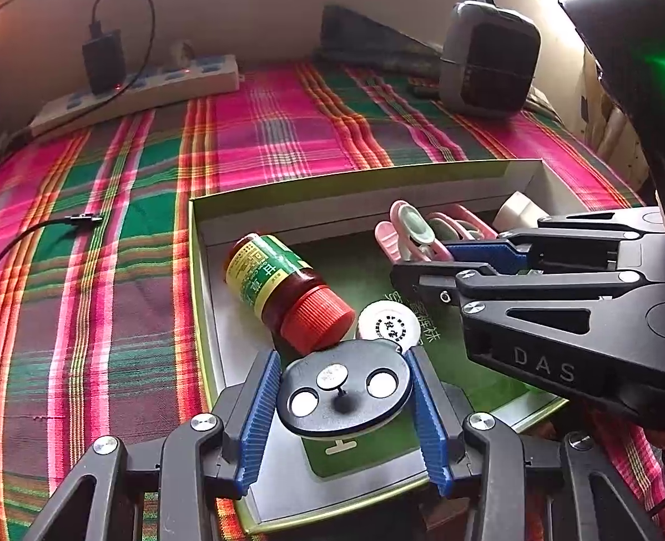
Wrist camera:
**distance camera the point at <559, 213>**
Approx. 20.6 cm.

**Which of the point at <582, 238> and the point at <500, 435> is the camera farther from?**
The point at <582, 238>.

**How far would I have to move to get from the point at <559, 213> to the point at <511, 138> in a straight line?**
Approx. 15.1 cm.

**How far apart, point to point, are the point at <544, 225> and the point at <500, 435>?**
Approx. 11.8 cm.

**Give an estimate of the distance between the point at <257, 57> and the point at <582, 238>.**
Approx. 44.4 cm.

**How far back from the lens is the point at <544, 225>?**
Approx. 14.5 cm.

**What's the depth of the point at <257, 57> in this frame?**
Approx. 39.4 cm.

